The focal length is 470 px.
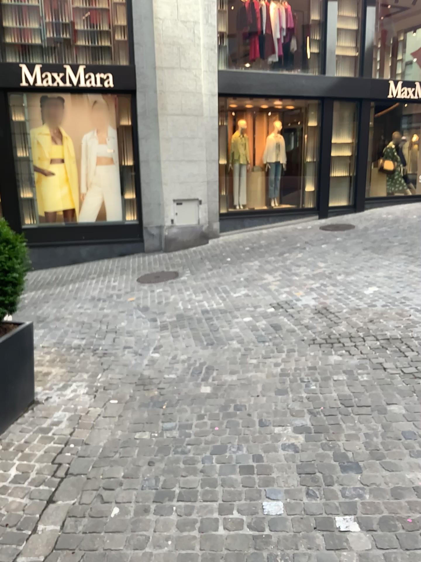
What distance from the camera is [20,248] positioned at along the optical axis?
3008mm

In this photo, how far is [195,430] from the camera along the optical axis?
2891mm

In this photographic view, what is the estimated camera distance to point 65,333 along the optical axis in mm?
4844

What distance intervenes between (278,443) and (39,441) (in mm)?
1429

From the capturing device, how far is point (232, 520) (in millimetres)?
2082

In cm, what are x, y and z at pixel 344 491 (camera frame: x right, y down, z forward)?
(63, 101, 219)

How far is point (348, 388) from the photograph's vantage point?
327 centimetres

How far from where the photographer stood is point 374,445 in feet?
8.38

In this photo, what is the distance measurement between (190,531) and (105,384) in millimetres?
1825

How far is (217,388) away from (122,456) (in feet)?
3.29

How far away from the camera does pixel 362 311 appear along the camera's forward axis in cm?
491

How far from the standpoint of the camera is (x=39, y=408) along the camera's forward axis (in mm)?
3232

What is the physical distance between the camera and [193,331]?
487cm

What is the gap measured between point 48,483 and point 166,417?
0.87 metres

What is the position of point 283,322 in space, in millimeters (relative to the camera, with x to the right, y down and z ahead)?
(761, 497, 4867)

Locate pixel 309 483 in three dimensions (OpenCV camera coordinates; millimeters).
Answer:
(485, 1012, 2281)

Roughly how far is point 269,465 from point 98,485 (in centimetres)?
89
